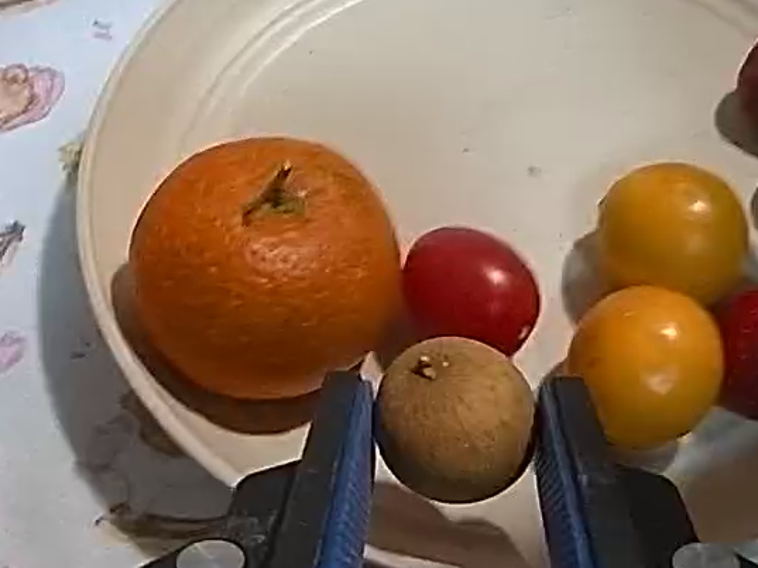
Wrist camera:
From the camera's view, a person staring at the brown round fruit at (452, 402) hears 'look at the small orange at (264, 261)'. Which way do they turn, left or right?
Left.
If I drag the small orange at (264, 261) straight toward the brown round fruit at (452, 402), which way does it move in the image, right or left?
Right.
